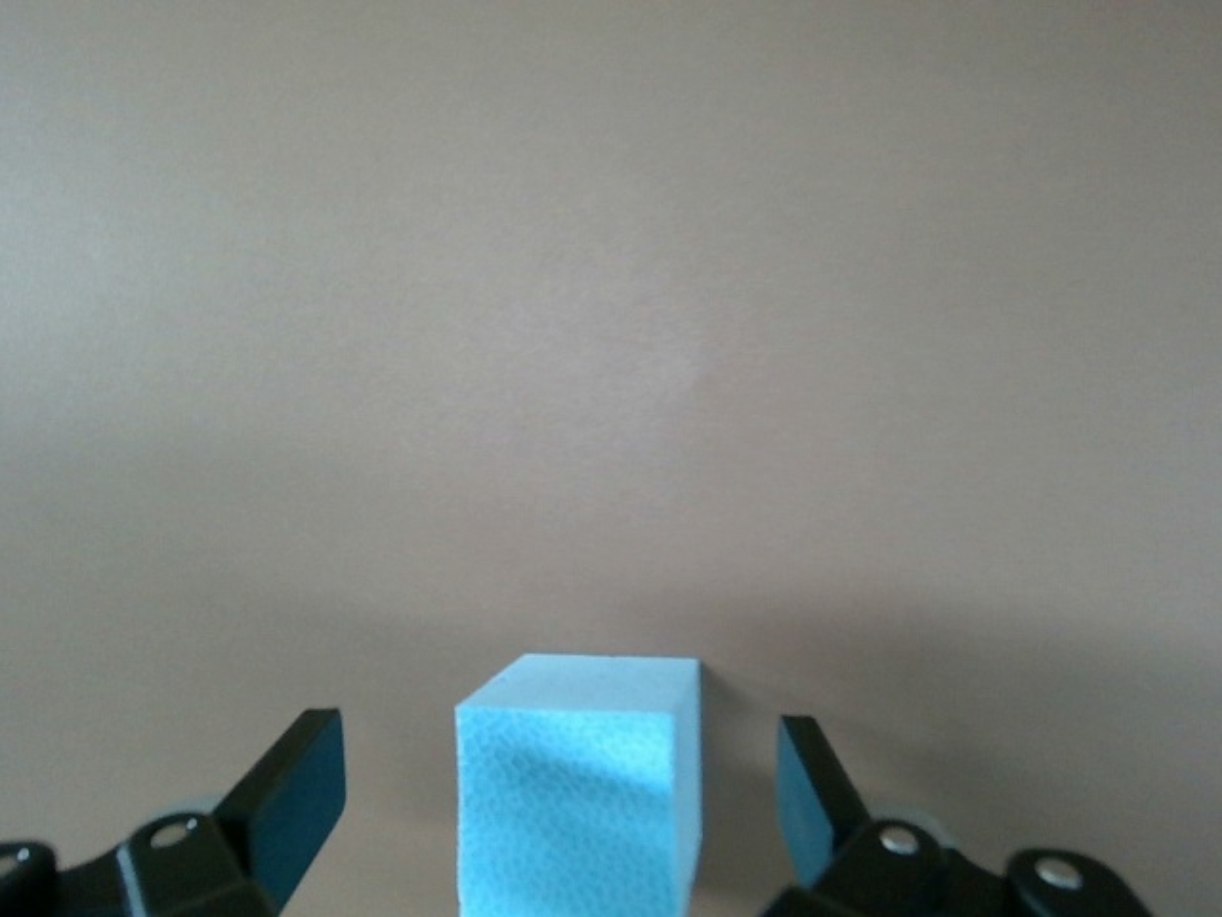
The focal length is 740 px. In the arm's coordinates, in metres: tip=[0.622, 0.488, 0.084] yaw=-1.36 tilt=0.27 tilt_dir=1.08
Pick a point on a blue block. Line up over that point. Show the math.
Blue block: pixel (579, 746)
Spot straight below the gripper: (600, 692)
Gap right in the picture: about -0.003 m
Gap up in the picture: about -0.012 m
Picture right, in the arm's axes = (cos(yaw), sin(yaw)) = (cos(-1.36), sin(-1.36)) = (0.209, -0.978)
Picture up, in the arm's axes = (-sin(yaw), cos(yaw)) = (0.978, 0.209)
Move = gap right * picture right + gap up * picture up = -0.003 * (0.209, -0.978) + (-0.012) * (0.978, 0.209) = (-0.012, 0.000) m
Target = tip + move = (0.622, 0.488) + (-0.012, 0.000) = (0.610, 0.488) m
Distance to move = sqrt((-0.012)^2 + 0.000^2) = 0.012 m
Lined up to begin with (within 0.02 m)? 0.012 < 0.02, so yes
